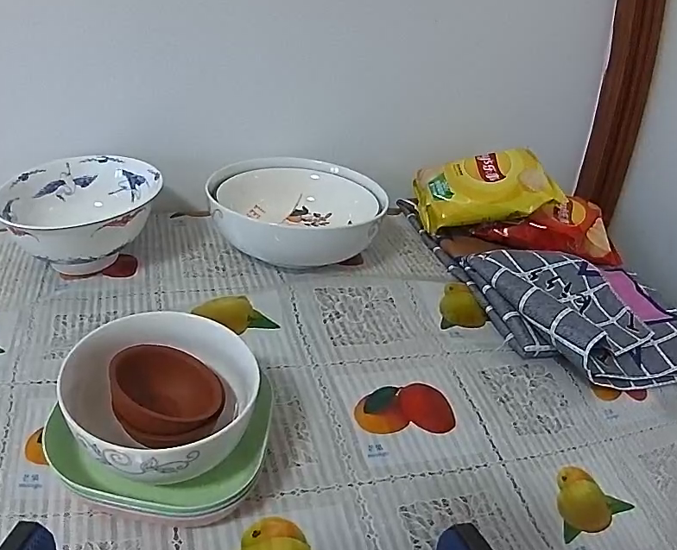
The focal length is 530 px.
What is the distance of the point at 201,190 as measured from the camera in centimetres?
65.4

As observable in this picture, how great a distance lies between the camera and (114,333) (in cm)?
33.1

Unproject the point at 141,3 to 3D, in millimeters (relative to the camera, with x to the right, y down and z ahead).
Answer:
(-202, -319, 519)

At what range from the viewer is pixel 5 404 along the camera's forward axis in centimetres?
34.3

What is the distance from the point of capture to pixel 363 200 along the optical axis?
2.024ft

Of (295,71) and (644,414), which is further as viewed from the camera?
(295,71)

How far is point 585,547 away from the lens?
0.321 metres

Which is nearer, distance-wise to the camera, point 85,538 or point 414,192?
point 85,538

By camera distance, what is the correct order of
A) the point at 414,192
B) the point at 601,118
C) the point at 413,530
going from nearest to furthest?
the point at 413,530
the point at 414,192
the point at 601,118

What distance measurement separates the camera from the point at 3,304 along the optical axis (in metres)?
0.446

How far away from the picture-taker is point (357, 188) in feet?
2.069

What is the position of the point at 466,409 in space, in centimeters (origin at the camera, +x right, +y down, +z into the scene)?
(10.9, 10.7, 42.4)

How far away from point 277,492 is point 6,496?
0.186m

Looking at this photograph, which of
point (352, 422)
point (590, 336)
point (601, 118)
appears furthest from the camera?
point (601, 118)

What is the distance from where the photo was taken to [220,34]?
0.570 m

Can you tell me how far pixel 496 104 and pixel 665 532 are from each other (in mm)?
593

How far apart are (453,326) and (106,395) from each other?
0.343 metres

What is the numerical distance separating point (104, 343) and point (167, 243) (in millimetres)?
269

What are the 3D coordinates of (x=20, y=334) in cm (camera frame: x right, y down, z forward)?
(-28.2, 4.4, 41.2)

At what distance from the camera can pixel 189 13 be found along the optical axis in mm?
545

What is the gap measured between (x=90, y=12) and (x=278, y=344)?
1.404ft

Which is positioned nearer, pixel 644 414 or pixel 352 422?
pixel 352 422

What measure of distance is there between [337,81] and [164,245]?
11.71 inches
